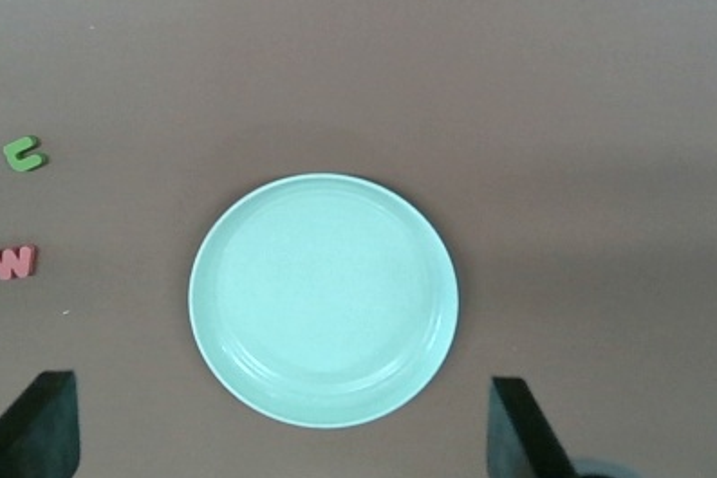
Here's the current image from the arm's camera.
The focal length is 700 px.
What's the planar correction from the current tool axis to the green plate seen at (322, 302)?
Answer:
0.5 centimetres right; 10.7 centimetres down.
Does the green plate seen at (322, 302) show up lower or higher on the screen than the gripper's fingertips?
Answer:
Higher.
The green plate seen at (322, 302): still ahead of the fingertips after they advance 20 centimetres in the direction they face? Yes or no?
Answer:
Yes.
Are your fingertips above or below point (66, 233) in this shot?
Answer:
Below.
